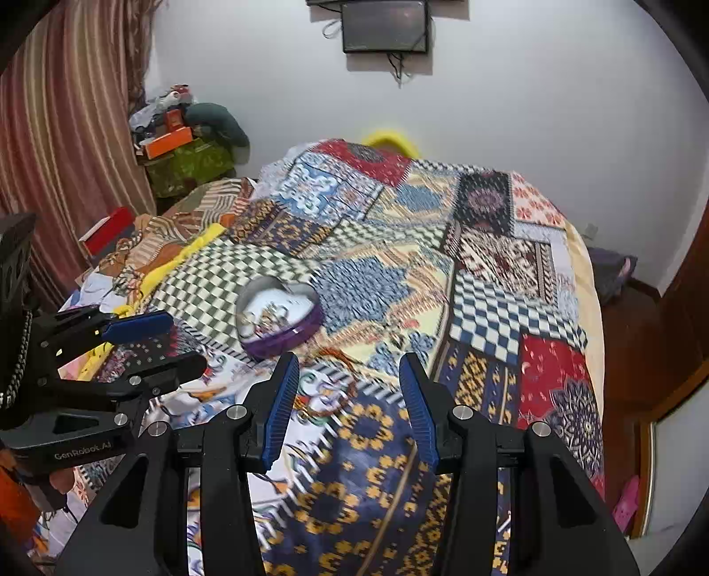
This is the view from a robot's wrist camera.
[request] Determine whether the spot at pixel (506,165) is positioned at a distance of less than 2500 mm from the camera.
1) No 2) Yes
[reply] 2) Yes
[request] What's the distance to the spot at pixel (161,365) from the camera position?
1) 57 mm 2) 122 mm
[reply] 2) 122 mm
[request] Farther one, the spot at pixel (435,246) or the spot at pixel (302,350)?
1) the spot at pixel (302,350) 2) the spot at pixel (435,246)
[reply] 2) the spot at pixel (435,246)
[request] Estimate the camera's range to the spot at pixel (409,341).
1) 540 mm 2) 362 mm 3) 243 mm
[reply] 3) 243 mm
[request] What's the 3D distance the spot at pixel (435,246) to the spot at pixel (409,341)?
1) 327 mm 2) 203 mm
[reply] 2) 203 mm
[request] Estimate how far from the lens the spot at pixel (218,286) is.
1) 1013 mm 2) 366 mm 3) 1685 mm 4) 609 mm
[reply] 2) 366 mm
